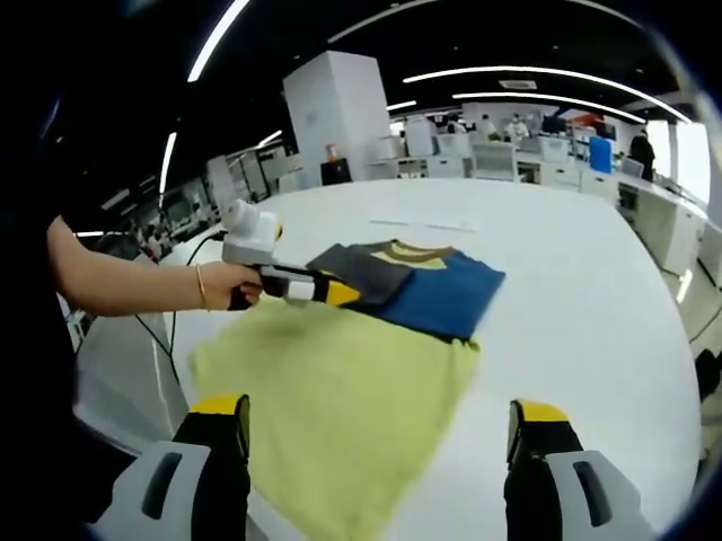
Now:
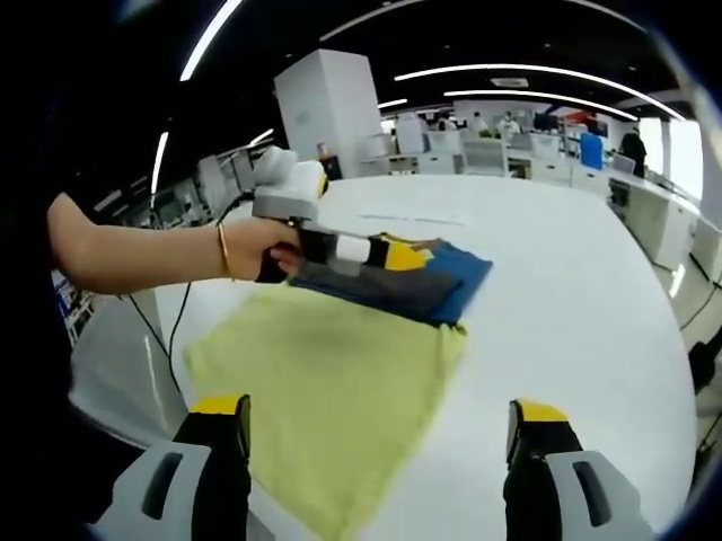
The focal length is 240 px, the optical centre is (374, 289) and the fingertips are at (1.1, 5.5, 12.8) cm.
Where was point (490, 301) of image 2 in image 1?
[502, 312]
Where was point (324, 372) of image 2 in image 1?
[329, 385]
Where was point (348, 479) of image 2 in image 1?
[354, 492]
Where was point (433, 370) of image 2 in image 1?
[444, 385]
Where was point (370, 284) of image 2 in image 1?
[379, 295]
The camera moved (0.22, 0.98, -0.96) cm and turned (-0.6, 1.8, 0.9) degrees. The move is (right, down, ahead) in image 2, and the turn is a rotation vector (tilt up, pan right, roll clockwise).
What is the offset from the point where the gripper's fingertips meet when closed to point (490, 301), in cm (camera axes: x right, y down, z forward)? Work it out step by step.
Match in image 1: (502, 312)
Lens distortion: small
Without the rotation = (502, 312) rotated by (0.6, -1.8, -0.9) degrees = (493, 307)
Disparity in y = 307 - 301 = 6 px, too small to triangulate
Depth ≈ 27.3 cm
Right of the camera ≈ 14.4 cm
Down from the camera ≈ 1.5 cm
Offset = (right, down, depth) - fingertips = (14.4, 1.5, 27.3) - (1.1, 5.5, 12.8) = (13.3, -4.0, 14.5) cm
Would closing now pinch that exact spot? no
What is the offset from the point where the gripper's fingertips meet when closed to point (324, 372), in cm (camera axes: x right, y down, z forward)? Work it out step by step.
Match in image 1: (329, 385)
Lens distortion: too large to triangulate
Depth ≈ 23.6 cm
Right of the camera ≈ -5.2 cm
Down from the camera ≈ 8.6 cm
Offset = (right, down, depth) - fingertips = (-5.2, 8.6, 23.6) - (1.1, 5.5, 12.8) = (-6.3, 3.1, 10.8) cm
Would closing now pinch that exact spot? no
